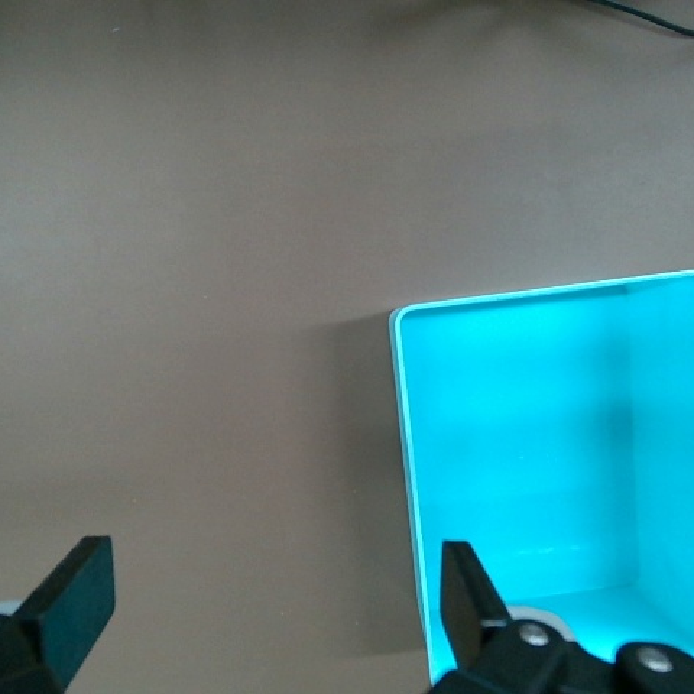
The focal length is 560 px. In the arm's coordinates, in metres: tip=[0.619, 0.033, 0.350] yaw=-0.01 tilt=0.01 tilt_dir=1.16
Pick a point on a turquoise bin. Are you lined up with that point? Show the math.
Turquoise bin: pixel (561, 405)
Going straight down, the gripper lands at: (301, 374)
Offset right in the picture ≈ 0.244 m
Offset up in the picture ≈ -0.033 m
Picture right, in the arm's axes = (cos(yaw), sin(yaw)) = (cos(-0.01), sin(-0.01)) = (1.000, -0.010)
Picture up, in the arm's axes = (-sin(yaw), cos(yaw)) = (0.010, 1.000)
Move = offset right * picture right + offset up * picture up = 0.244 * (1.000, -0.010) + (-0.033) * (0.010, 1.000) = (0.244, -0.035) m
New position = tip + move = (0.619, 0.033) + (0.244, -0.035) = (0.863, -0.002) m
Distance to move = sqrt(0.244^2 + (-0.035)^2) = 0.246 m
Lined up (within 0.02 m)? 0.246 >= 0.02, so no
